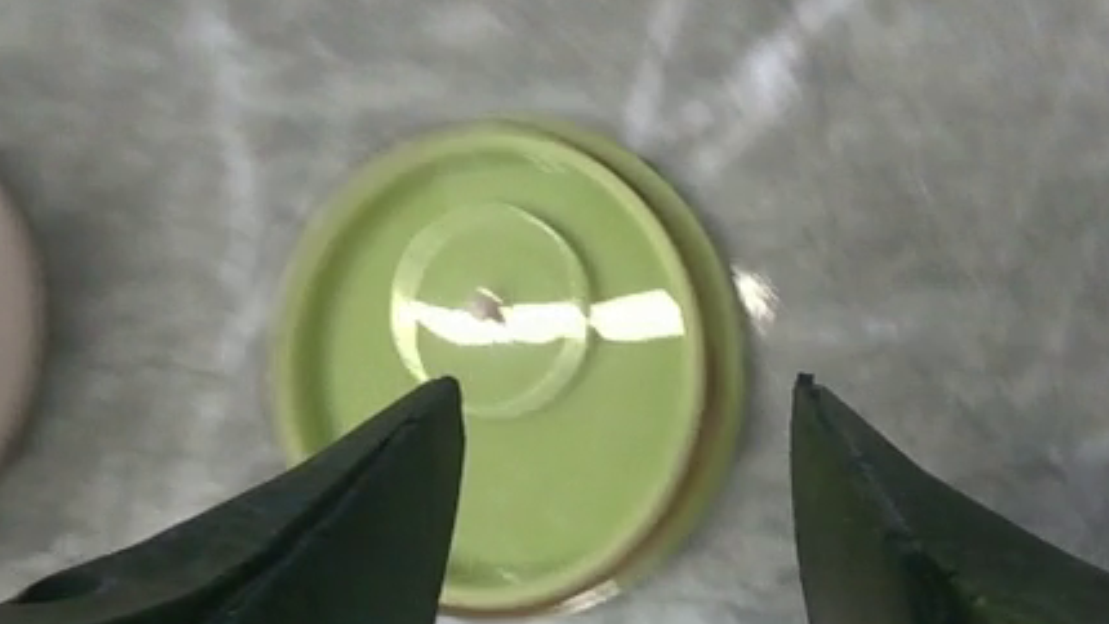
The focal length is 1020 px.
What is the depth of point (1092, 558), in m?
0.197
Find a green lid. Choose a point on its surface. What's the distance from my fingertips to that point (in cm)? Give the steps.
Where the fingertips would meet: at (620, 407), depth ≈ 14.9 cm
Green lid: at (501, 261), depth ≈ 22.7 cm
Ahead = object depth − fingertip depth = 22.7 − 14.9 = 7.8 cm
Right of the fingertips ≈ -2.9 cm
Down from the fingertips ≈ -2.3 cm
Straight-line distance = √(ahead² + right² + down²) = √(7.8² + (-2.9)² + (-2.3)²) = 8.6 cm
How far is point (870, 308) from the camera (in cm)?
21.4
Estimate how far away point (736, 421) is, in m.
0.216
